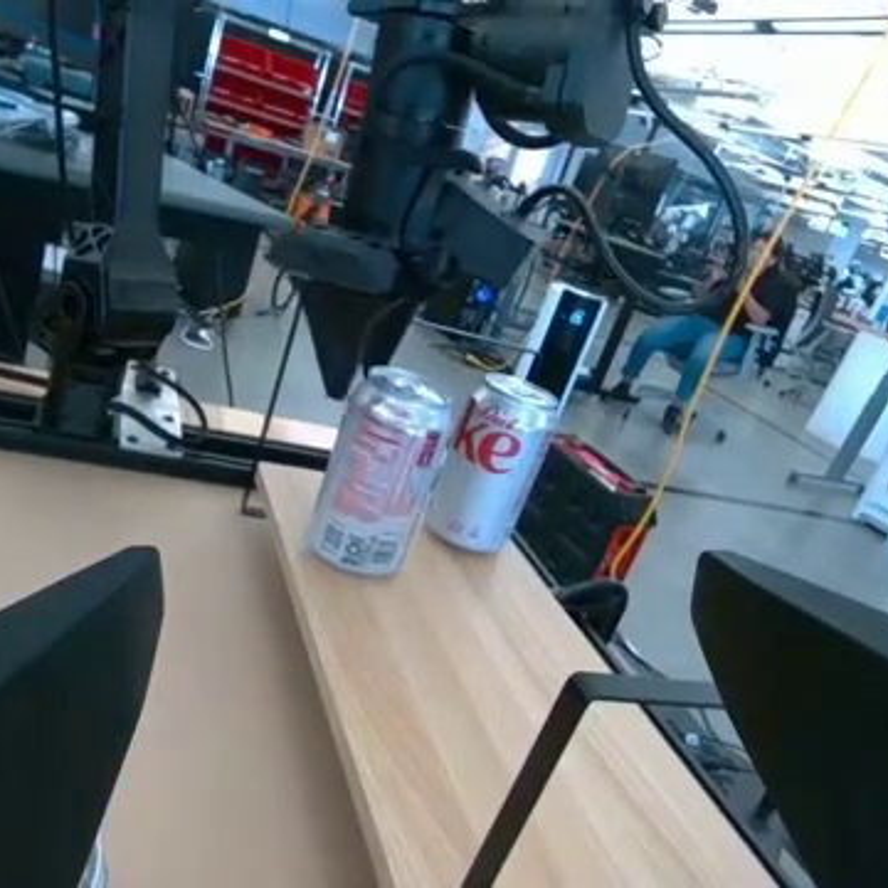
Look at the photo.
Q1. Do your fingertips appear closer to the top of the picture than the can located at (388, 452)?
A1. no

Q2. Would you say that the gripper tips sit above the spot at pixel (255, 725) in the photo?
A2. yes

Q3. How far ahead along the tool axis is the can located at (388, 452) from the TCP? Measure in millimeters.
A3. 349mm

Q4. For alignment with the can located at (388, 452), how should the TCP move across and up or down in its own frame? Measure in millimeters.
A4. right 6mm, down 114mm

